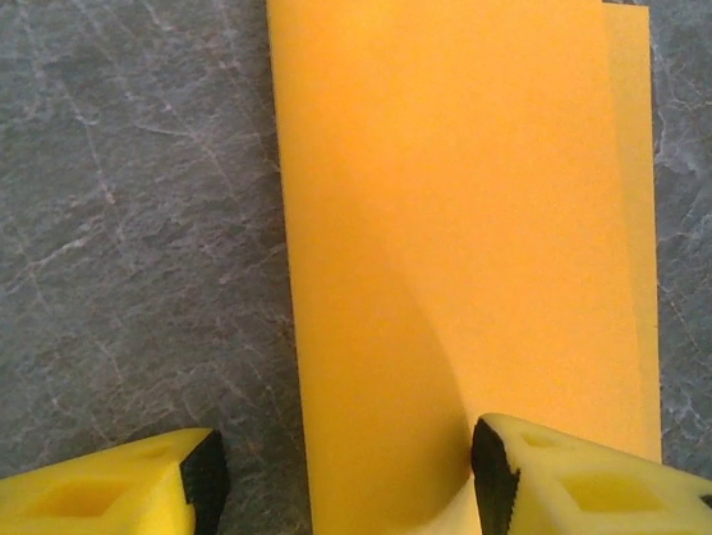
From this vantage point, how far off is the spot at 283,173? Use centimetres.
9.4 centimetres.
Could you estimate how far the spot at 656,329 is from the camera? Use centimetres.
12.3 centimetres.
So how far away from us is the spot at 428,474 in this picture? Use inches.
4.0 inches.
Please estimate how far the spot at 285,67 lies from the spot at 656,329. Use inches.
4.1 inches.
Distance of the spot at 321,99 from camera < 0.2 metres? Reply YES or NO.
YES.
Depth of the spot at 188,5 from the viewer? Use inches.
3.5 inches.
